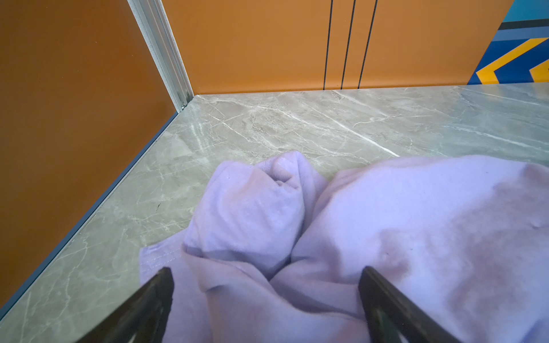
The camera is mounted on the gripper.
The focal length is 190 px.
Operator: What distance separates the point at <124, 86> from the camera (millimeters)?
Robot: around 338 mm
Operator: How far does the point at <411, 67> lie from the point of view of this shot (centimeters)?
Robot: around 38.2 cm
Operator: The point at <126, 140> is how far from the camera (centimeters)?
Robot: around 34.7 cm
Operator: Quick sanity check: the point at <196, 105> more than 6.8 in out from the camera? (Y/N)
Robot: Y
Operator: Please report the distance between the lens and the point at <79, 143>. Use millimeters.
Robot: around 273 mm
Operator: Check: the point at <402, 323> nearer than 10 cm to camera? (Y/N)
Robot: Y
